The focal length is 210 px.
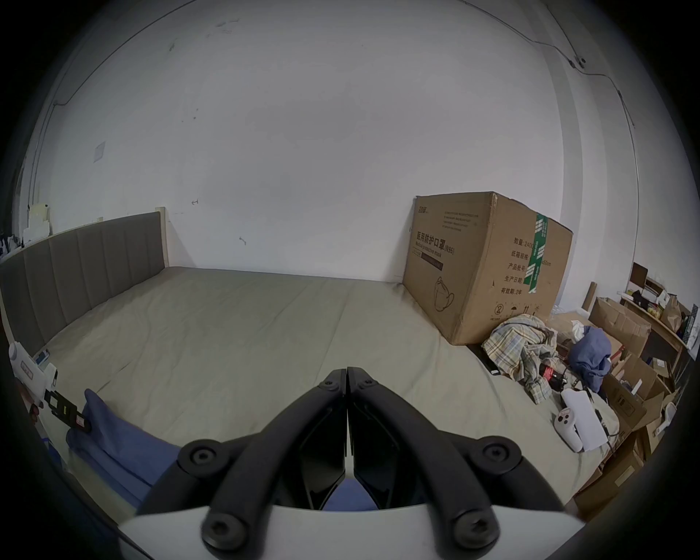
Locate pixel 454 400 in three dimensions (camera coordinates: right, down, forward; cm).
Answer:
(24.2, 27.9, 39.1)

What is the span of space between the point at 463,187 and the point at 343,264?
84.0 centimetres

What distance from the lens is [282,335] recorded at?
57.7 centimetres

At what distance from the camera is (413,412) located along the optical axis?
0.06m

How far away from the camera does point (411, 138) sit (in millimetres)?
919

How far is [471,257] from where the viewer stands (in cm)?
56.9

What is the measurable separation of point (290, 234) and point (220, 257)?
46.3 cm

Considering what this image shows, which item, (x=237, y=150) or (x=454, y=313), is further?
(x=237, y=150)

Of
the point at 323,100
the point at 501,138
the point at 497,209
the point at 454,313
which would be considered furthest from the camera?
the point at 501,138

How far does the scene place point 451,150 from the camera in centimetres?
94.1

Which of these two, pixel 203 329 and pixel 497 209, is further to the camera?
pixel 203 329

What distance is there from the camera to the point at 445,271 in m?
0.72

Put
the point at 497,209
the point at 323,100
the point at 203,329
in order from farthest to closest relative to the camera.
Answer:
the point at 323,100, the point at 203,329, the point at 497,209

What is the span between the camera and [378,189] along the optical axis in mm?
1014

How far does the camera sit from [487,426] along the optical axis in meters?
0.31

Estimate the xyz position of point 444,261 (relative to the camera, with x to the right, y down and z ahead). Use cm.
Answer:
(35.7, -7.3, 73.3)

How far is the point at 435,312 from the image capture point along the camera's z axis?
29.98 inches

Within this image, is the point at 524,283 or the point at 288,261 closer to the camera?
the point at 524,283

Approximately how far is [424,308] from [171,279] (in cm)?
127.1

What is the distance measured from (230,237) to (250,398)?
95.8cm

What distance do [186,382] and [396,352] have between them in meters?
0.55

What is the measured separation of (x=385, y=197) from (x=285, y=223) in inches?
21.41

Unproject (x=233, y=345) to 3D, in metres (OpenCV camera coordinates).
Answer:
(-0.321, 0.177, 0.494)
